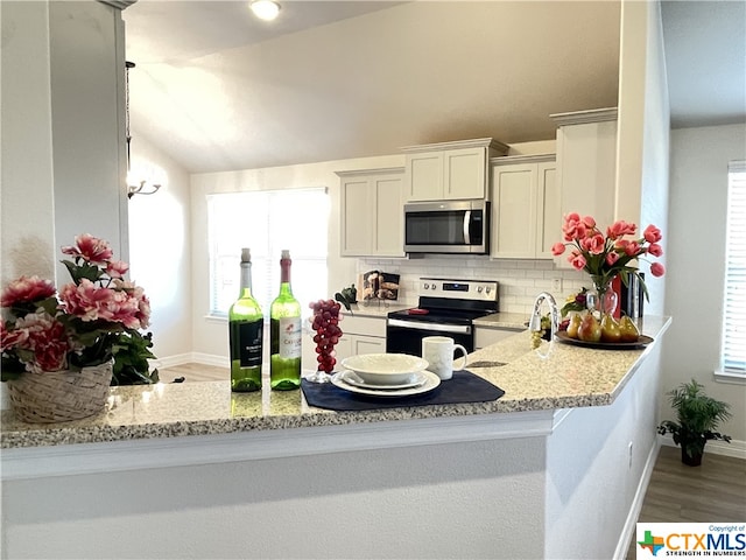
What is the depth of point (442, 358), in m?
1.39
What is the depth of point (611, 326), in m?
1.99
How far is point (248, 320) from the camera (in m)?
1.18
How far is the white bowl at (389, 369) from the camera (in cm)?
125.0
